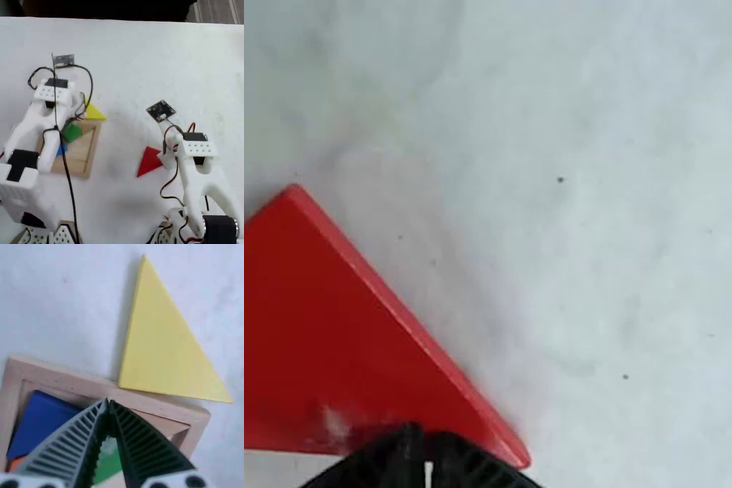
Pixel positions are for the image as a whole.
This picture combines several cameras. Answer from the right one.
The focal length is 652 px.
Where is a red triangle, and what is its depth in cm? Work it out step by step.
Location: (270, 347)
Edge pixels: (273, 449), (291, 186)
Span in the image = √((291 - 273)² + (449 - 186)²) = 264 px
True span ≈ 4.8 cm
Depth = focal length × true span / span in the image = 652 × 4.8 / 264 = 11.9 cm
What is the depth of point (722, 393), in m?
0.130
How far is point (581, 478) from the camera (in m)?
0.135
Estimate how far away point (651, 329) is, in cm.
12.5
